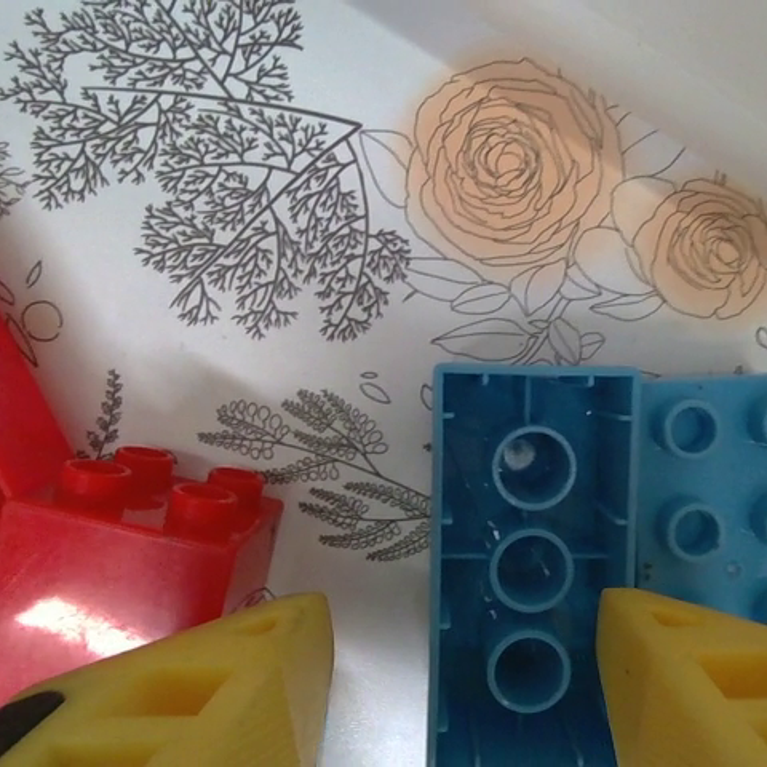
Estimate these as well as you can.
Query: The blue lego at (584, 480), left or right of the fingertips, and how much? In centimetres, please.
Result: 2.0 centimetres right, more or less.
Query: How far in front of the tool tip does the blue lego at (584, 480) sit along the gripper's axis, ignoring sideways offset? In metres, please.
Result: 0.016 metres.
